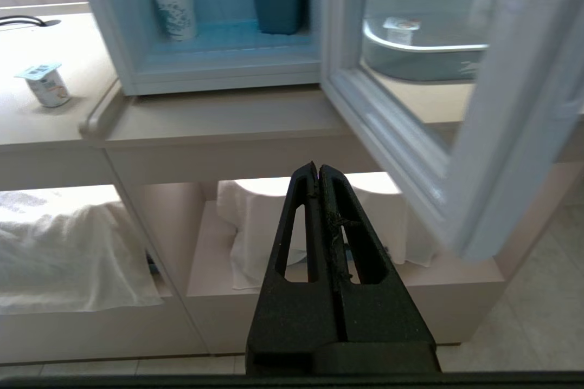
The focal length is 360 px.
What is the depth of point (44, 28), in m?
0.97
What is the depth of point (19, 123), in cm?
59.4
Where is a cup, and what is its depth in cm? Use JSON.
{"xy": [46, 85], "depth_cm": 60.3}
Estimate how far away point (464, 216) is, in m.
0.30
